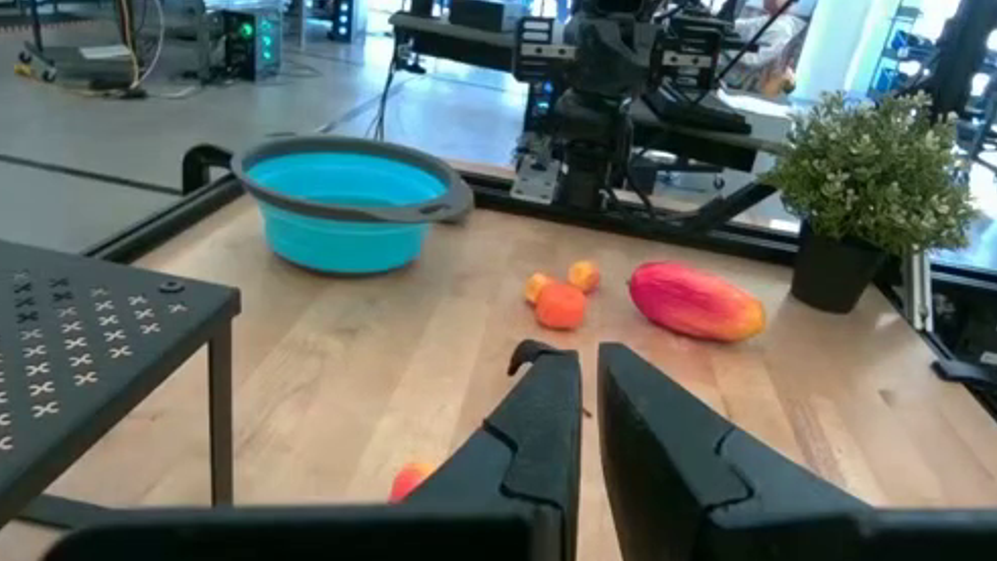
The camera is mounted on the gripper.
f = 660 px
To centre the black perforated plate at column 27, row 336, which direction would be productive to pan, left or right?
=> Left.
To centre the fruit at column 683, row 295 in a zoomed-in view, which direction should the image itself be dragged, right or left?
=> Left.
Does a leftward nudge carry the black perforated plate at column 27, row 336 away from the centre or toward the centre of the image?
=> Away from the centre.
